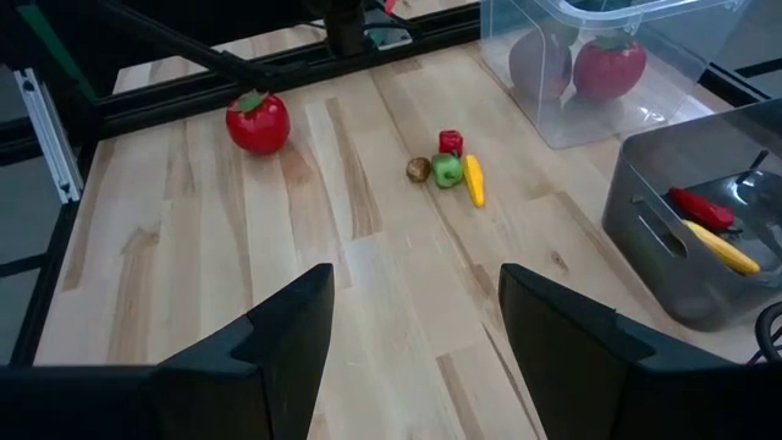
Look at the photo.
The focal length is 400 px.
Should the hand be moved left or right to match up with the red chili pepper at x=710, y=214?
right
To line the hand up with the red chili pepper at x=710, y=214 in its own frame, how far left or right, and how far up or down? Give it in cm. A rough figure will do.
right 26 cm, down 6 cm
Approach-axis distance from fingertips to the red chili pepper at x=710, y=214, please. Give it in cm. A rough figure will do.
21 cm
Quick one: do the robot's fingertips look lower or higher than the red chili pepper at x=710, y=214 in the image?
lower
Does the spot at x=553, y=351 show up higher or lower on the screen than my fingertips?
lower
